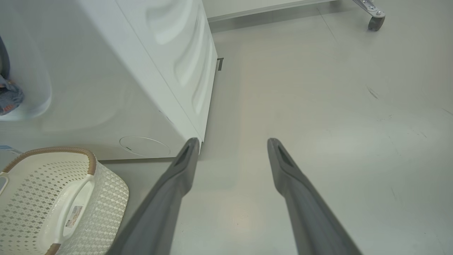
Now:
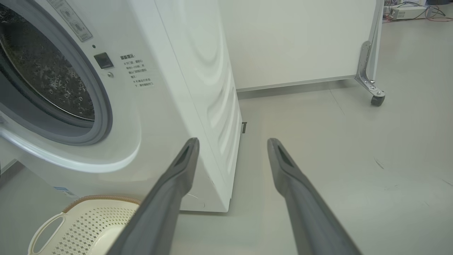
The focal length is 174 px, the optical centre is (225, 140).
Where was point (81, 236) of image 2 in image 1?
[37, 195]
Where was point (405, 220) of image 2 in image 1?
[398, 151]
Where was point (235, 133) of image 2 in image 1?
[207, 67]
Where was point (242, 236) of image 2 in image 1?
[217, 180]
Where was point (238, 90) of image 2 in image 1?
[211, 17]
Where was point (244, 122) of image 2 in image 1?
[220, 58]
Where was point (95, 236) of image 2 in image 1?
[56, 193]
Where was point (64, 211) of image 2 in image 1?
[5, 170]
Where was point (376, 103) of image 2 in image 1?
[374, 27]
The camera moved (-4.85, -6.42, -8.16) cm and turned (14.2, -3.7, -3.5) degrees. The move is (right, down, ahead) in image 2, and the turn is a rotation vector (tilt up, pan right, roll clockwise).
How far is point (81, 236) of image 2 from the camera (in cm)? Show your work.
In image 1: (37, 195)
Lens distortion: too large to triangulate
Depth by eye ≈ 49.3 cm
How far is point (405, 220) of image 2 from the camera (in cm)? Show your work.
In image 1: (398, 151)
Lens distortion: too large to triangulate
Depth by eye ≈ 39.9 cm
